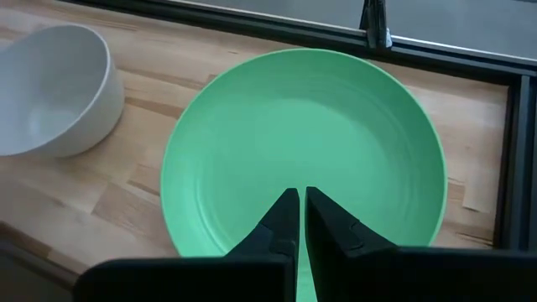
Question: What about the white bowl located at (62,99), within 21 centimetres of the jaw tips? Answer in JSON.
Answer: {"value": false}

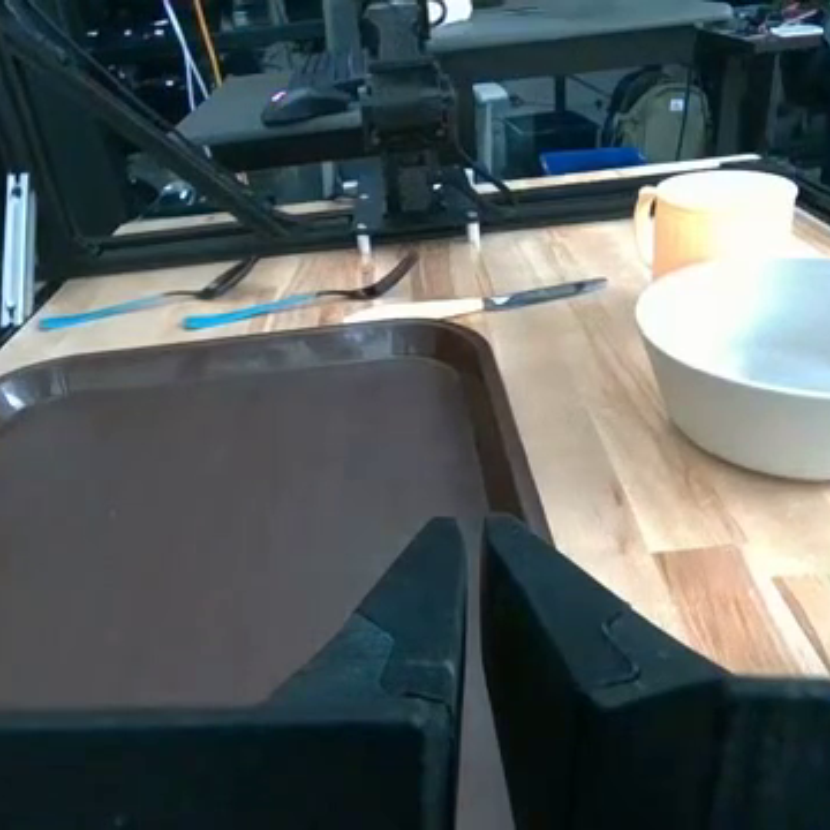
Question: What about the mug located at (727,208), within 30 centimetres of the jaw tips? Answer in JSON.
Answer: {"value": false}

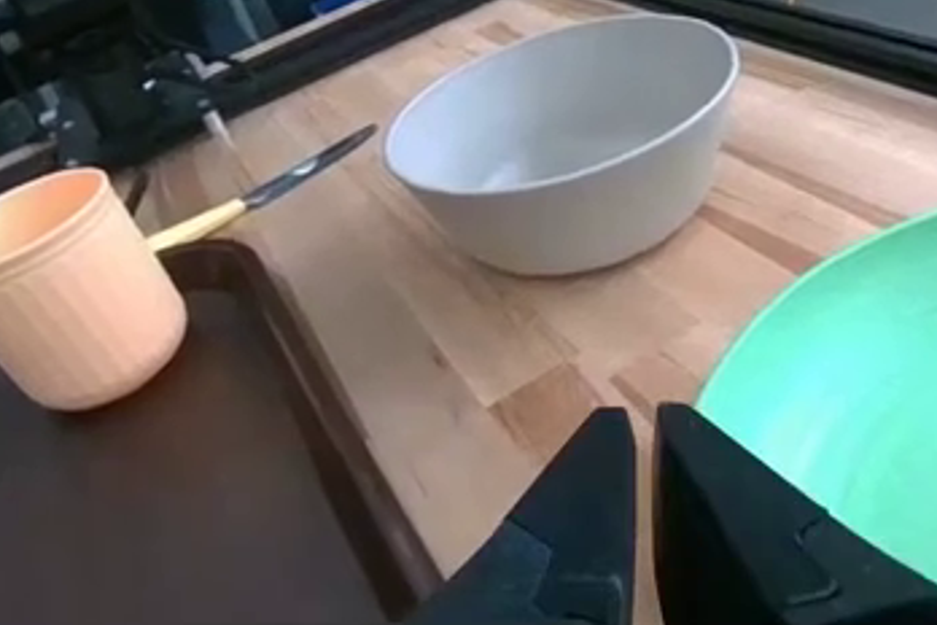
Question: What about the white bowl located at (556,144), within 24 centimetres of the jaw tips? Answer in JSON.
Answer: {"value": false}

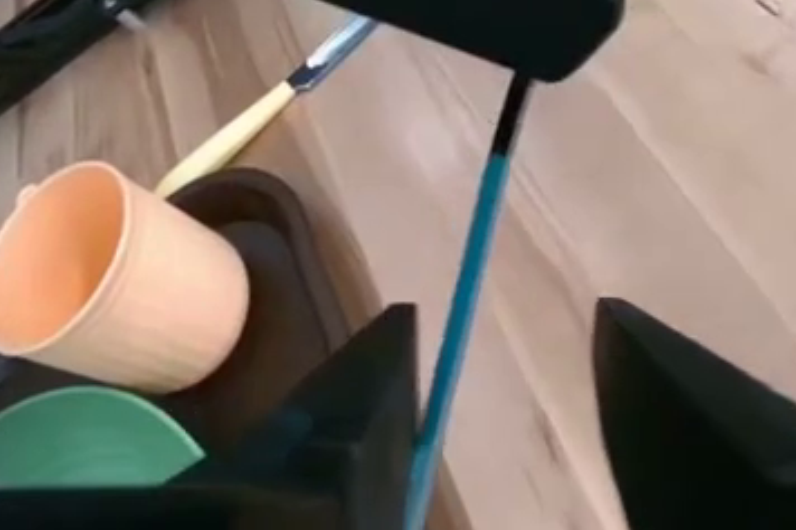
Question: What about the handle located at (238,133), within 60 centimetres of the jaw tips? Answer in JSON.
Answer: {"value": true}

